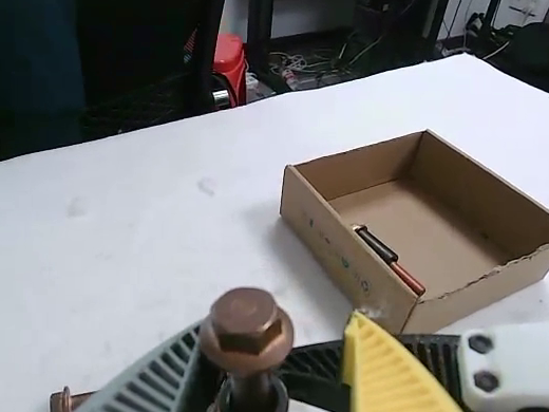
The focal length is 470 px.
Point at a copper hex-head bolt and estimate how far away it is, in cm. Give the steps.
Position in the image: (247, 331)
Edges: (201, 330), (282, 362)
Apparent span = √((282 − 201)² + (362 − 330)²) = 87 px
Real span ≈ 2.1 cm
Depth = focal length × real span / apparent span = 470 × 2.1 / 87 = 11.3 cm
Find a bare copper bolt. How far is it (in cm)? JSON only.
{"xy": [64, 403], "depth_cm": 31.5}
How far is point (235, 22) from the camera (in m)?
2.439
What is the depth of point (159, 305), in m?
0.397
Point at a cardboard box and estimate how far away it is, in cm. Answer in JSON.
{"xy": [477, 241], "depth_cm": 48.6}
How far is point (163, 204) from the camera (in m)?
0.502
